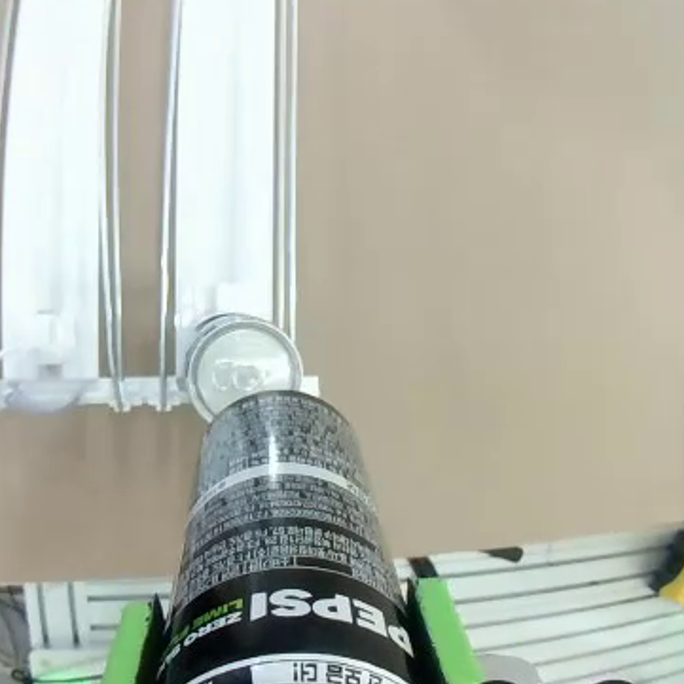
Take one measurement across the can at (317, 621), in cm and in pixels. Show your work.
Physical size ≈ 4.7 cm
Edge pixels: (171, 621), (406, 621)
Apparent size = 406 - 171 = 235 px
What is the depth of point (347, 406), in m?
0.48
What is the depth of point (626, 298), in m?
0.49
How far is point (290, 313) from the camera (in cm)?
45.9
